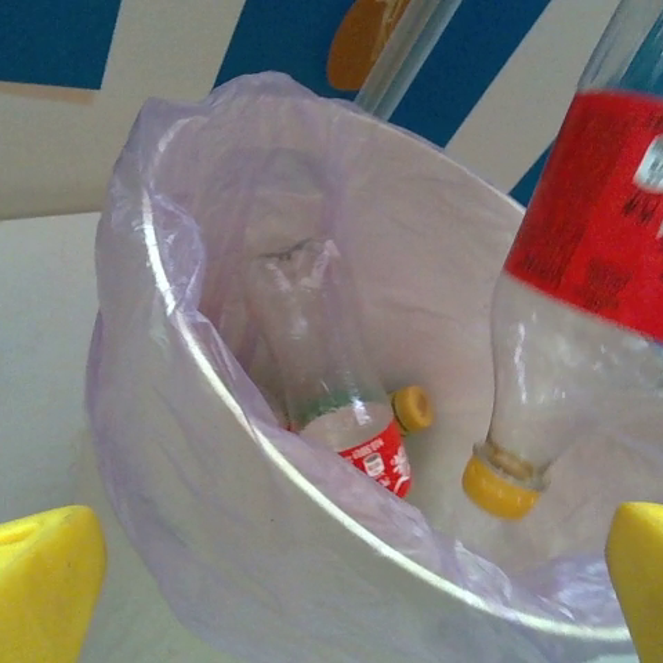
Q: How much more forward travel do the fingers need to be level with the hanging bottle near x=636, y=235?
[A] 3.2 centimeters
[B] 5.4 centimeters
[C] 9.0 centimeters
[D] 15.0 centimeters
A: [C]
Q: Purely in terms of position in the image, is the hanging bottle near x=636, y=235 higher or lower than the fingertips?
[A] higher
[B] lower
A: [A]
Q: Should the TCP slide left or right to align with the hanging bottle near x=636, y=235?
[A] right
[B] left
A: [A]
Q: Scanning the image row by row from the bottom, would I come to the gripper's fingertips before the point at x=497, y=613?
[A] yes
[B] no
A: [B]
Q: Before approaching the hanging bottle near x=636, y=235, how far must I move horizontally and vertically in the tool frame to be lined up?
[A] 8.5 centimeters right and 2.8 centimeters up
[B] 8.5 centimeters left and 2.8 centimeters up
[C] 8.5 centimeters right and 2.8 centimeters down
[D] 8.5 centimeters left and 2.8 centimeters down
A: [A]
